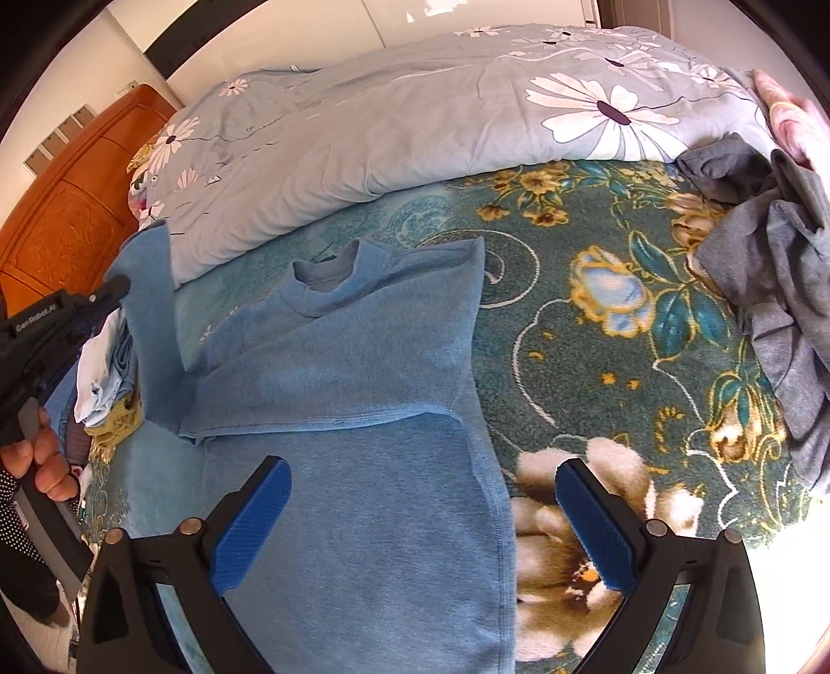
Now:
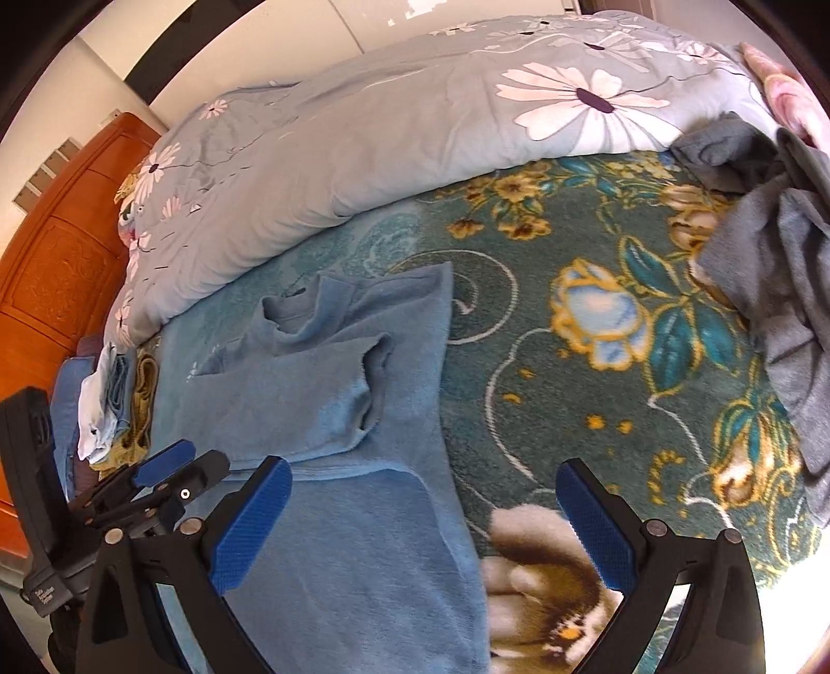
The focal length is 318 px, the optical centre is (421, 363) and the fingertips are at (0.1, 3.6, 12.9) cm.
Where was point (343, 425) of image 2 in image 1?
[378, 375]
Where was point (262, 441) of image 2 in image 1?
[289, 394]
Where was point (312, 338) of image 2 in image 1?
[347, 297]
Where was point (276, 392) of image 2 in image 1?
[307, 346]
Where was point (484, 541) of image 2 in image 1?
[511, 483]
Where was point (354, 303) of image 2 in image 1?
[389, 268]
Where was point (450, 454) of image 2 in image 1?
[480, 402]
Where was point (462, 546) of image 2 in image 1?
[495, 483]
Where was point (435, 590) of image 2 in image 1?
[464, 532]
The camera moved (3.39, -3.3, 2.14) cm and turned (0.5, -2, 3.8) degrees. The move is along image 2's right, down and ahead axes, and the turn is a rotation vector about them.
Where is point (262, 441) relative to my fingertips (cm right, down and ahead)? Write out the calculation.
Same point in image 1: (289, 394)
Lens distortion: too large to triangulate
Estimated depth ≈ 24.6 cm
Right of the camera ≈ -13.7 cm
Down from the camera ≈ 6.8 cm
Offset = (right, down, depth) − fingertips = (-13.7, 6.8, 24.6) − (0.1, 3.6, 12.9) = (-13.8, 3.2, 11.7) cm
Between the fingers? no
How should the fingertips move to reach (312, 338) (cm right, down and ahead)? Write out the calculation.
Same point in image 1: (347, 297)
Lens distortion: small
With the camera's turn undone = (347, 297) rotated by (-0.5, 2, -3.8) degrees = (355, 305)
Parallax in x = 355 − 312 = 43 px
Pixels from centre = 355 − 421 = -66 px
Depth = (focal length × move right − pixels from centre × move ahead) ÷ parallax = (318 × 3.39 − (-66) × 2.14) ÷ 43 = (1078.02 − (-141.24)) ÷ 43 = 1219.26 ÷ 43 = 28.4 cm
Right of the camera ≈ -10.1 cm
Down from the camera ≈ -2.3 cm
Offset = (right, down, depth) − fingertips = (-10.1, -2.3, 28.4) − (0.1, 3.6, 12.9) = (-10.2, -5.9, 15.5) cm
Between the fingers? no
